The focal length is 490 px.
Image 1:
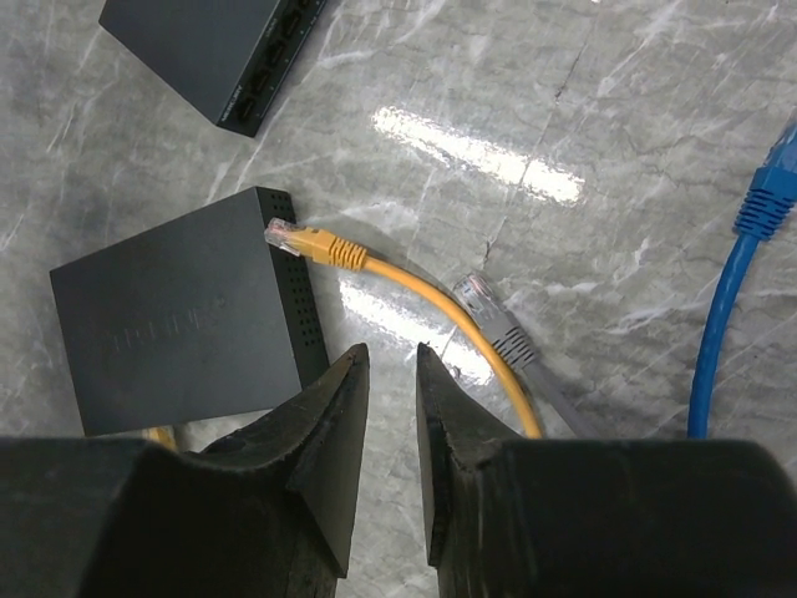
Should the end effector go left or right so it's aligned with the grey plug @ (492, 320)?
right
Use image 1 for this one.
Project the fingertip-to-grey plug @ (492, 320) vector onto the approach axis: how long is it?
4.2cm
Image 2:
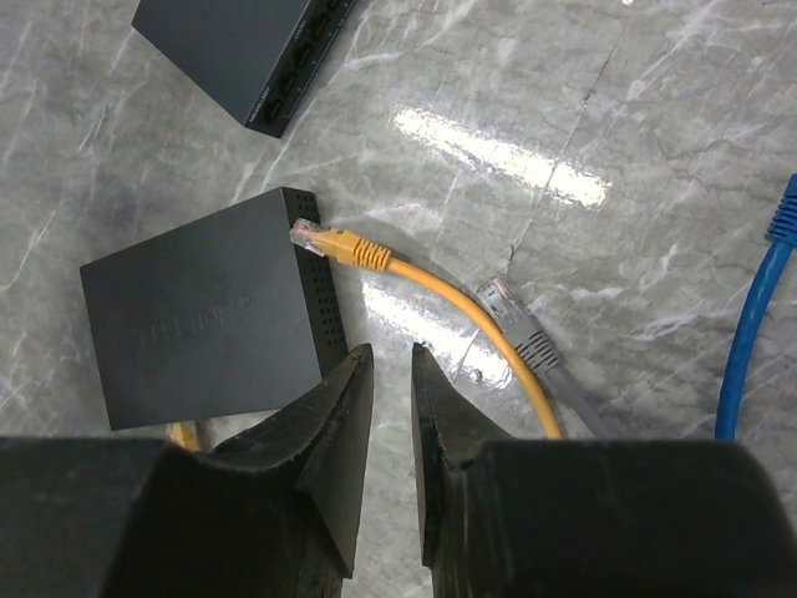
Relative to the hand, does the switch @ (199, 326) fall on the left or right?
left
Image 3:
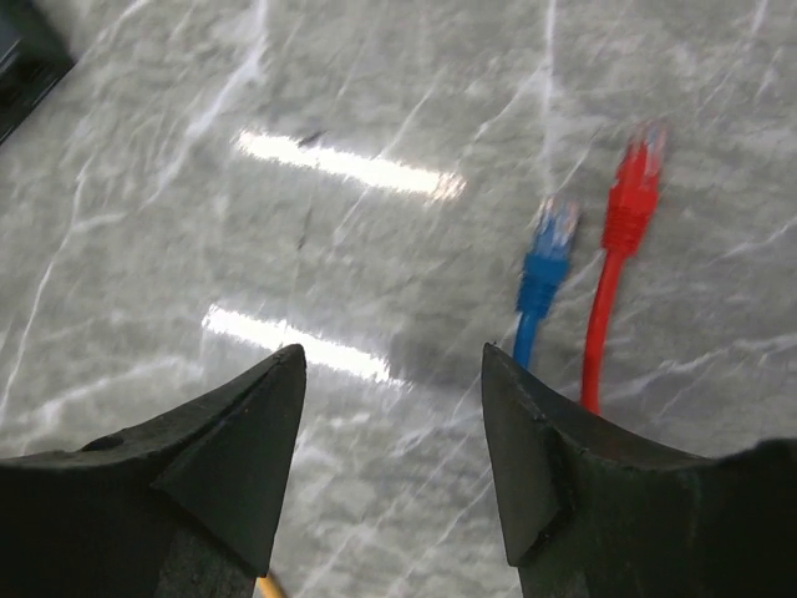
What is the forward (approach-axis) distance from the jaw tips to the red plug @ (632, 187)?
4.9cm
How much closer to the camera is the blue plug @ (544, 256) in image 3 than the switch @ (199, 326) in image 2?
7.6cm
